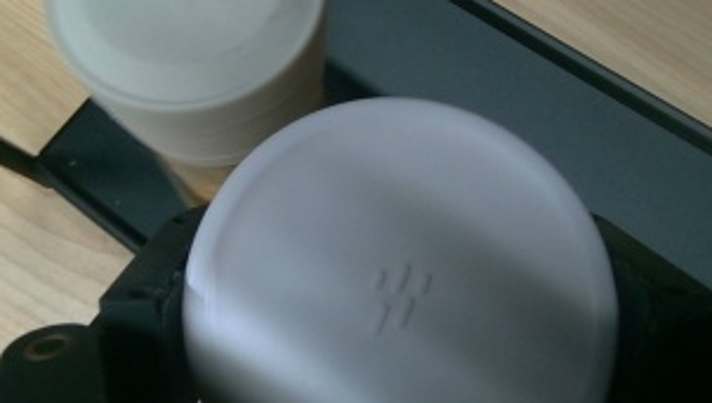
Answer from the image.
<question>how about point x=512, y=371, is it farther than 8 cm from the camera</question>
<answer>No</answer>
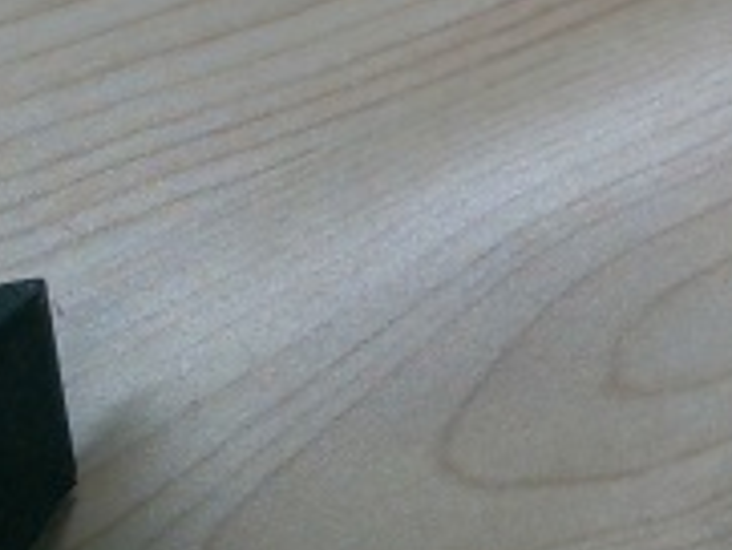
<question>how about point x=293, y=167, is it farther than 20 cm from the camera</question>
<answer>No</answer>
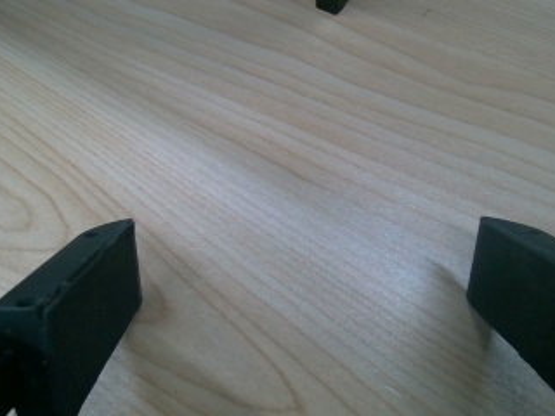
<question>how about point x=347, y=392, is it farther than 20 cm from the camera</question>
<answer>No</answer>
